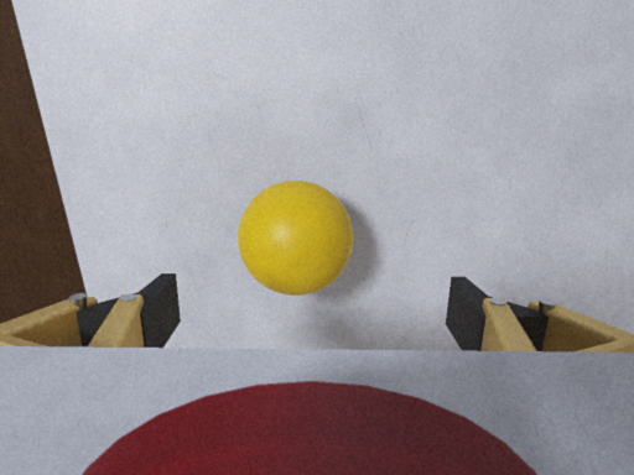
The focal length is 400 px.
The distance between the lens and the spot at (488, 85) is 24.1 centimeters.
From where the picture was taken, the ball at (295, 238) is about 20.2 centimeters away.
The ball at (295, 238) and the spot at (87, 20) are 17.3 centimeters apart.
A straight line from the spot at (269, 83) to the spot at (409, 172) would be 10.2 centimeters long.
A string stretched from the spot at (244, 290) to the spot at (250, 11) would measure 17.3 centimeters.
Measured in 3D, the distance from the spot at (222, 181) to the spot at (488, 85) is 17.2 centimeters.
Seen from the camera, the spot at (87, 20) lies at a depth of 22.8 centimeters.
